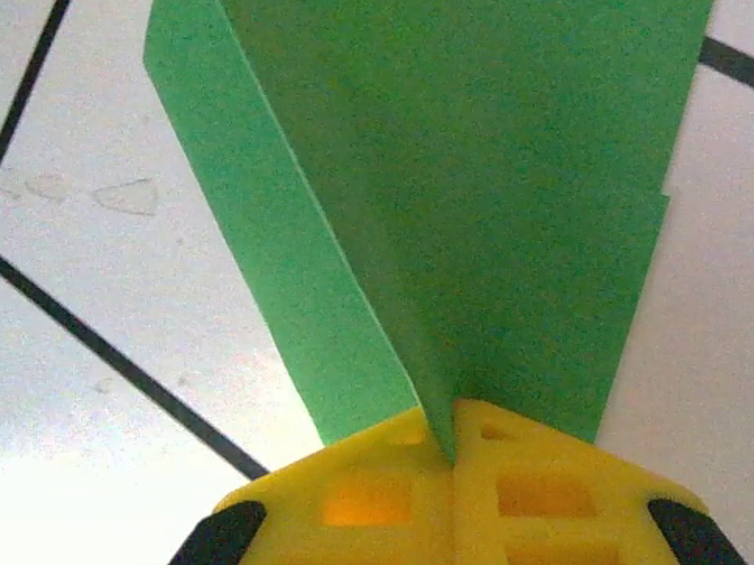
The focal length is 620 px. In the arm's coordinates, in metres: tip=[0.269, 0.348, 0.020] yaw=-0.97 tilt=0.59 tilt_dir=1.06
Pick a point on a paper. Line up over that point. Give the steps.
Paper: pixel (469, 63)
Spot straight below the gripper: (465, 420)
Gap right in the image ~ 0.004 m
Gap up in the image ~ 0.058 m
Image right, in the arm's axes = (cos(yaw), sin(yaw)) = (cos(-0.97), sin(-0.97)) = (0.565, -0.825)
Image up, in the arm's axes = (-sin(yaw), cos(yaw)) = (0.825, 0.565)
Move = gap right * image right + gap up * image up = 0.004 * (0.565, -0.825) + 0.058 * (0.825, 0.565) = (0.050, 0.029) m
New position = tip + move = (0.269, 0.348) + (0.050, 0.029) = (0.319, 0.377) m
Length of the move = sqrt(0.050**2 + 0.029**2) = 0.058 m
Lined up before moving (within 0.02 m)? 0.058 >= 0.02, so no
